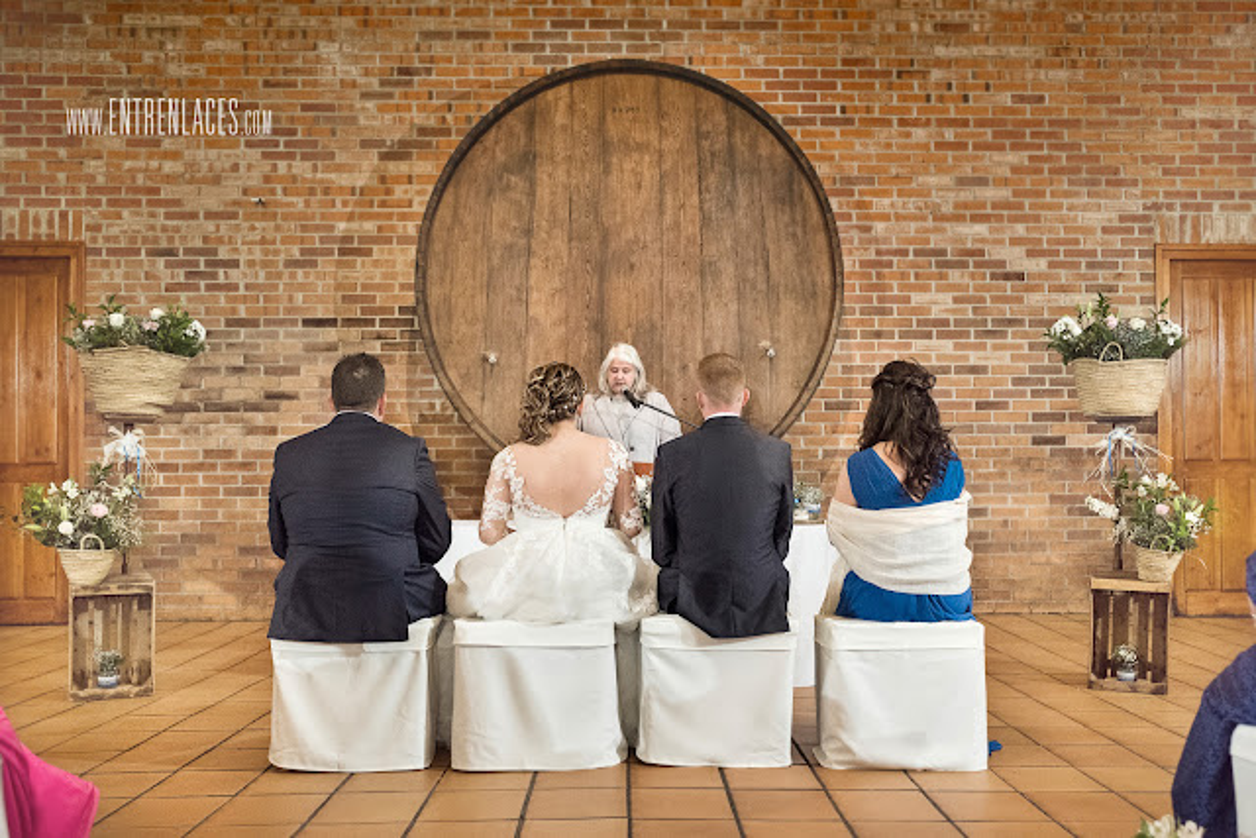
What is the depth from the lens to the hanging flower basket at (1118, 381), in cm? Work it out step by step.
Edge pixels: (1069, 366), (1167, 366)
Actual size parallel to the image plane: about 34.4 cm
Size in the image = 1167 - 1069 = 98 px
Focal length: about 1070 px
Depth = focal length * actual size / size in the image = 1070 * 34.4 / 98 = 375.6 cm
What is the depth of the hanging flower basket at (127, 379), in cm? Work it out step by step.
Edge pixels: (77, 355), (190, 361)
Actual size parallel to the image plane: about 39.3 cm
Size in the image = sqrt((190 - 77)^2 + (361 - 355)^2) = 113 px
Depth = focal length * actual size / size in the image = 1070 * 39.3 / 113 = 372.1 cm
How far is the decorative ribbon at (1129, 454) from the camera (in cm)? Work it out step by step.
Edge pixels: (1089, 479), (1167, 456)
Actual size parallel to the image plane: about 38.3 cm
Size in the image = sqrt((1167 - 1089)^2 + (479 - 456)^2) = 81 px
Depth = focal length * actual size / size in the image = 1070 * 38.3 / 81 = 505.9 cm
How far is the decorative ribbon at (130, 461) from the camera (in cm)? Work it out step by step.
Edge pixels: (139, 428), (140, 495)
Actual size parallel to the image plane: about 22.9 cm
Size in the image = sqrt((140 - 139)^2 + (495 - 428)^2) = 67 px
Depth = focal length * actual size / size in the image = 1070 * 22.9 / 67 = 365.7 cm
